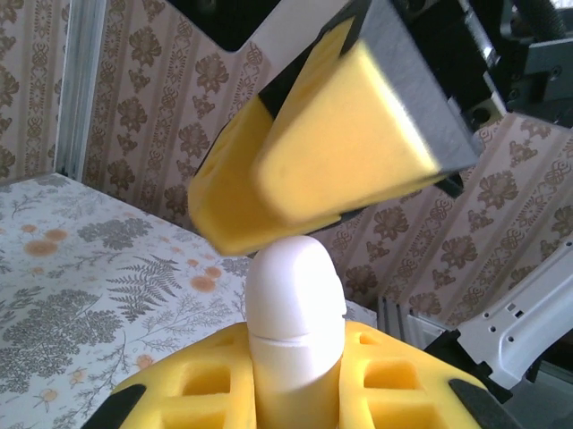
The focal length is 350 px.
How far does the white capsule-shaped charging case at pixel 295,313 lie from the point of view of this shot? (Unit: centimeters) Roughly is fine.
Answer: 7 centimeters
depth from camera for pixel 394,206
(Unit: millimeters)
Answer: 662 millimeters
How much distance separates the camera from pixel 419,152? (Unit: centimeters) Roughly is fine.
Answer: 8 centimeters
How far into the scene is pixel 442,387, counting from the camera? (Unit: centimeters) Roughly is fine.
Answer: 6 centimeters
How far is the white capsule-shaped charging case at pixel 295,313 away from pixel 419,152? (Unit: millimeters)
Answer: 43 millimeters
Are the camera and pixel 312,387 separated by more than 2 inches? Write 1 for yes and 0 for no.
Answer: 1
